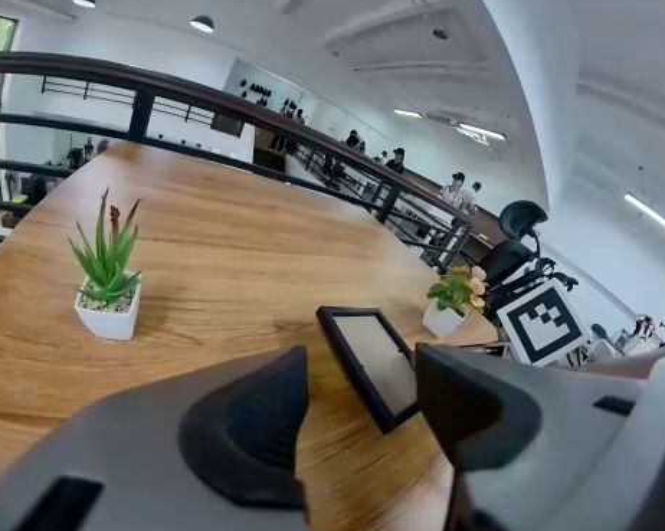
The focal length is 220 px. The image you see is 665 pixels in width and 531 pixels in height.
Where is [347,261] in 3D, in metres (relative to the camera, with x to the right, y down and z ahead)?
(0.034, -0.010, 0.499)

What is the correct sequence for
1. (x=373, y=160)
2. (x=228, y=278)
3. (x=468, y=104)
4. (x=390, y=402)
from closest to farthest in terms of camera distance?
1. (x=390, y=402)
2. (x=228, y=278)
3. (x=373, y=160)
4. (x=468, y=104)

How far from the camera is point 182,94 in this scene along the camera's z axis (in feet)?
1.734

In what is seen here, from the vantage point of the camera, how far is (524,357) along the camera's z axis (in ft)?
0.452

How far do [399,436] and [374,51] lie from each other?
5.603 meters

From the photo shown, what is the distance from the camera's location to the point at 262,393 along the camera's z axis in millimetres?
68

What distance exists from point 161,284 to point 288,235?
0.279 m

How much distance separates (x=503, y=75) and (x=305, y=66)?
4.905 metres

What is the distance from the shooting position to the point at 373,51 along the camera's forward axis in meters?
3.249

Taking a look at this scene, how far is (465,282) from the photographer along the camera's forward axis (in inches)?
13.63

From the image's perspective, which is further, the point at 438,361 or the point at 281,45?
the point at 281,45

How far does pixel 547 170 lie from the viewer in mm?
1995

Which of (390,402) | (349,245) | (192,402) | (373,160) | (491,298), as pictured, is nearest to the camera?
(192,402)

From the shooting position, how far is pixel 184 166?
0.521 metres

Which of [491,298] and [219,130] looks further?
[219,130]

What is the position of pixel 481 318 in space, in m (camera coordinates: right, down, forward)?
(0.444, 0.172, 0.564)

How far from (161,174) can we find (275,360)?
1.879ft

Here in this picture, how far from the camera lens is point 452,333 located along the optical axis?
1.399 feet

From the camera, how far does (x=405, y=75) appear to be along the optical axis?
3.602 metres

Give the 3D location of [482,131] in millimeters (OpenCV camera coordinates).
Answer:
(3249, -2908, 3529)

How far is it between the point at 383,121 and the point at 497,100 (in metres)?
3.001

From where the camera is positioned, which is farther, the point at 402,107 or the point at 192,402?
the point at 402,107

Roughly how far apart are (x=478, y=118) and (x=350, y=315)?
17.928 feet
